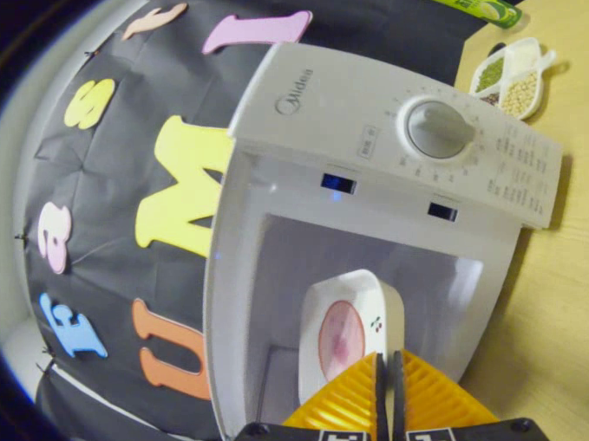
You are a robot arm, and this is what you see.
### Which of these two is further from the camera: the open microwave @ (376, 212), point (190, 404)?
Point (190, 404) is farther.

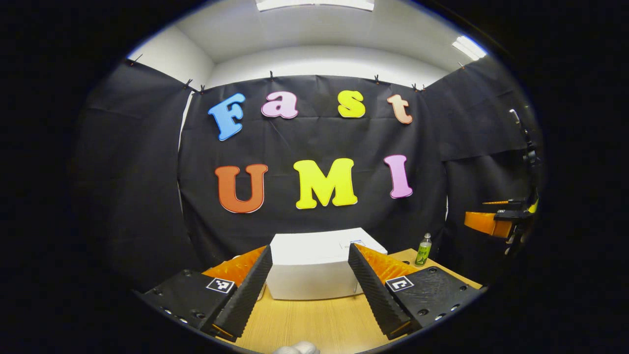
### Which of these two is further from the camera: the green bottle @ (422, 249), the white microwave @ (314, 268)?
The green bottle is farther.

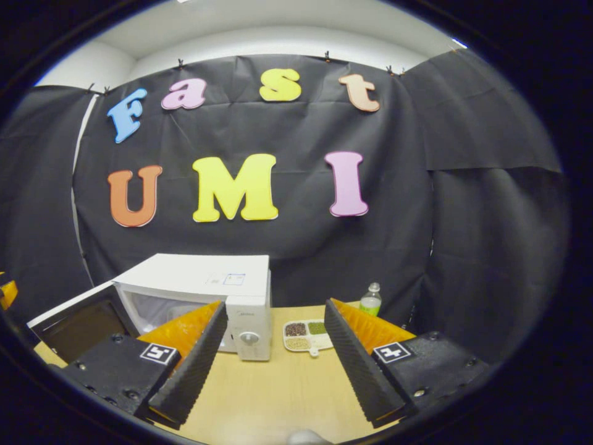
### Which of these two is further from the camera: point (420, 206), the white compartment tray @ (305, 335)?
Point (420, 206) is farther.

